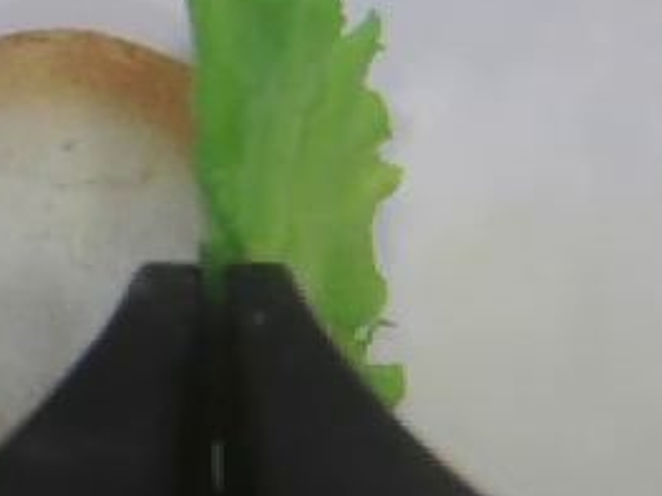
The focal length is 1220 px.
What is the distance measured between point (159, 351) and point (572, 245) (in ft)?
0.460

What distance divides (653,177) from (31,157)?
11.3cm

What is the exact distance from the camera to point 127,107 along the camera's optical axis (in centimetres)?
22.3

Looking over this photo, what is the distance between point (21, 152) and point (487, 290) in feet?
0.294

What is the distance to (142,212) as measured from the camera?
221 mm

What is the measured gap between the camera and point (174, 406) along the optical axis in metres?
0.090

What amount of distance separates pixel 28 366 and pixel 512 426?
8.7cm

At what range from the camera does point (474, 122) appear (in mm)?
231

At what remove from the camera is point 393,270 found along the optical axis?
9.11 inches

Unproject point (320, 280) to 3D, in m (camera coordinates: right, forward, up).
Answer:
(-0.001, 0.168, -0.004)

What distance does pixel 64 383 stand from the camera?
93 millimetres

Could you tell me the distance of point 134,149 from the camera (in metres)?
0.222

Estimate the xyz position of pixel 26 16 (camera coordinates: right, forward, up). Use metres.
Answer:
(-0.064, 0.250, 0.048)

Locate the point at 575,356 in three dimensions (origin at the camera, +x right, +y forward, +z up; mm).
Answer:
(42, 225, -18)

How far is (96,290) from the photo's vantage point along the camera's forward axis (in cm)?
22.1

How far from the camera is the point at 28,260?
8.82 inches

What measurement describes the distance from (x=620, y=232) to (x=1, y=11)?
13.1 centimetres
